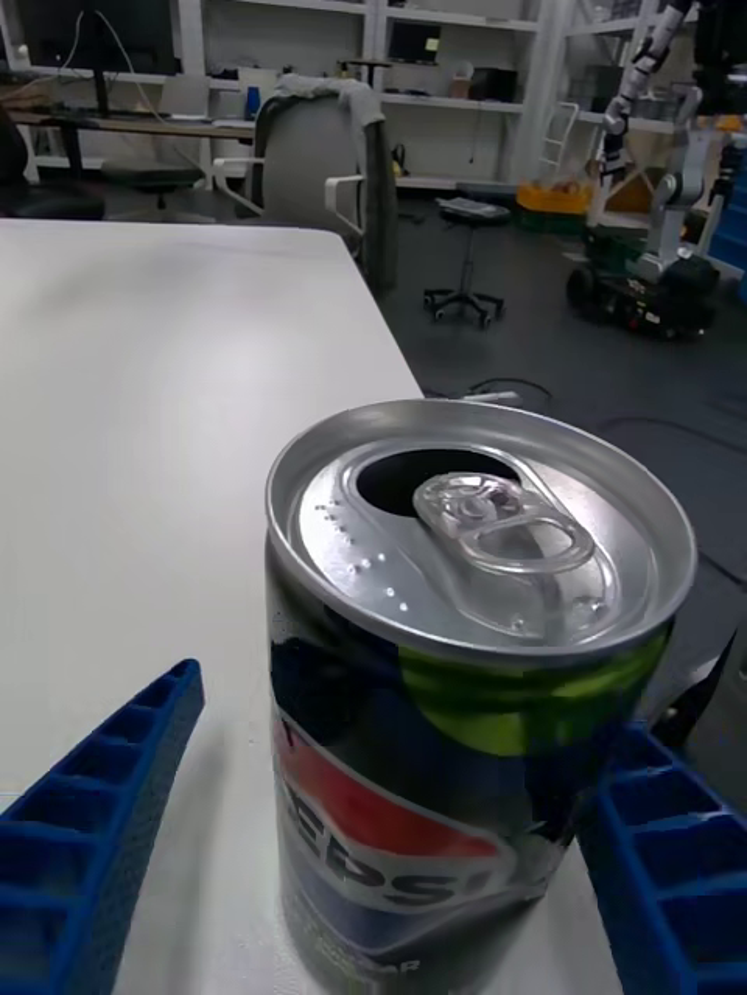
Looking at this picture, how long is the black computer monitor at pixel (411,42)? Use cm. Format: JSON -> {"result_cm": 37.4}
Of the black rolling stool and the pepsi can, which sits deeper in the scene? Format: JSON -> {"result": "black rolling stool"}
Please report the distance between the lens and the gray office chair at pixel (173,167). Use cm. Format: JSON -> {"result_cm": 335.7}
